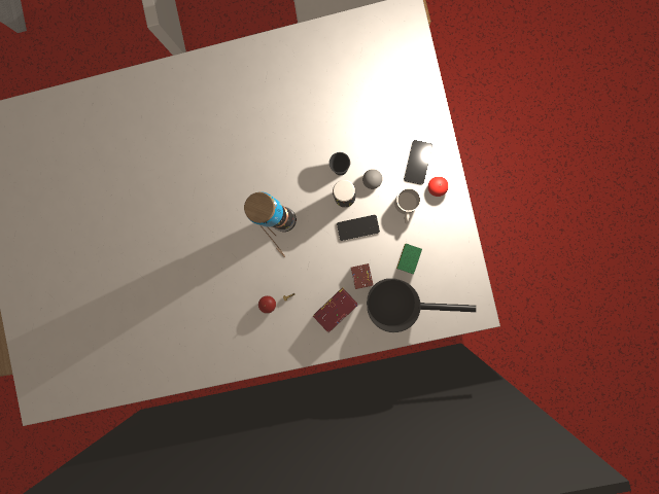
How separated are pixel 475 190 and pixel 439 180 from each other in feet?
2.835

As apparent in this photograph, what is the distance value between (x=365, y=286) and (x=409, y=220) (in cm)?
27.3

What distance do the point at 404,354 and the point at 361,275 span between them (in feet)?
3.018

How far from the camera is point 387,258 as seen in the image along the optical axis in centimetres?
137.0

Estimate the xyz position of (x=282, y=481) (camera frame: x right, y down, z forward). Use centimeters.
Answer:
(-12.8, 63.9, 109.3)

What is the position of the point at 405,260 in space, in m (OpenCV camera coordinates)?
(0.253, 0.046, 1.338)

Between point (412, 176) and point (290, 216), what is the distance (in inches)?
17.13

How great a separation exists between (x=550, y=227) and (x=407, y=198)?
1096 millimetres

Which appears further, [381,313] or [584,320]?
[584,320]

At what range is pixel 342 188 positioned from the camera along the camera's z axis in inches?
48.86

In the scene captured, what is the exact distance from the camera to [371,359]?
2086 millimetres

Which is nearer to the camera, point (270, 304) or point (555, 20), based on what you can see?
point (270, 304)

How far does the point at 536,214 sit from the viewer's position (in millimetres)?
2048

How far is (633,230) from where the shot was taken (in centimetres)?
201.6

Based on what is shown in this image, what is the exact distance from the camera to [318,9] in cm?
167.5

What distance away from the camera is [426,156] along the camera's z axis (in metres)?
1.361

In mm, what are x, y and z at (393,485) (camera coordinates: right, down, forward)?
(154, 571, 960)

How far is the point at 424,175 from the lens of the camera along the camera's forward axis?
1.360m

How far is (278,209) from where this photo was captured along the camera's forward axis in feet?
3.496

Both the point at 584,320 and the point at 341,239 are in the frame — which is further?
the point at 584,320

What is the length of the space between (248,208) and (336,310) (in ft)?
1.560
